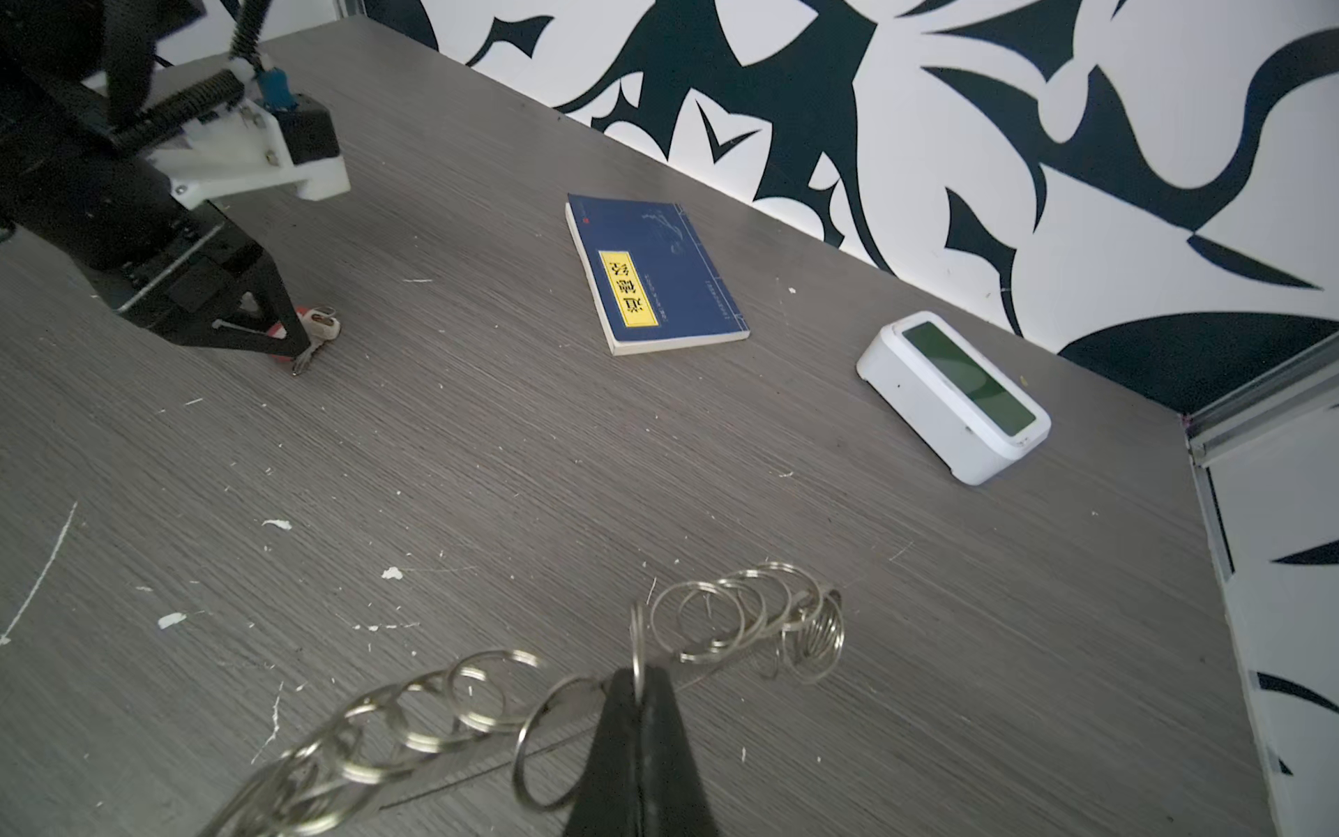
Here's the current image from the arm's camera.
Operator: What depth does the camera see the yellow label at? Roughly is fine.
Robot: 41 centimeters
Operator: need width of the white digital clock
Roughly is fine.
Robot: 8 centimeters
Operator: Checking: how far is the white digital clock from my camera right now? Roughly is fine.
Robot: 35 centimeters
